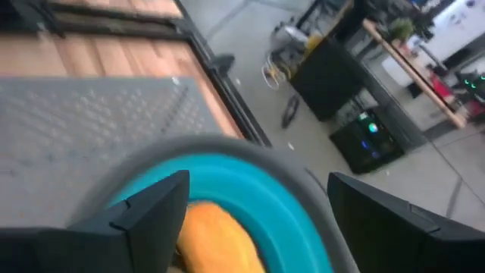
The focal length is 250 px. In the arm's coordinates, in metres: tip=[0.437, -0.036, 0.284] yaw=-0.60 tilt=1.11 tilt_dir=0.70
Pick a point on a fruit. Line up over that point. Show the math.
Fruit: pixel (216, 236)
Spot straight below the gripper: (191, 238)
Error right in the picture ≈ 0.019 m
Error up in the picture ≈ 0.003 m
Picture right, in the arm's axes = (cos(yaw), sin(yaw)) = (cos(-0.60), sin(-0.60)) = (0.825, -0.565)
Picture up, in the arm's axes = (-sin(yaw), cos(yaw)) = (0.565, 0.825)
Move = error right × picture right + error up × picture up = 0.019 × (0.825, -0.565) + 0.003 × (0.565, 0.825) = (0.017, -0.008) m
New position = tip + move = (0.437, -0.036) + (0.017, -0.008) = (0.454, -0.044) m
Distance to move = √(0.017² + (-0.008)²) = 0.019 m
Lined up already (within 0.02 m)? 0.019 < 0.02, so yes
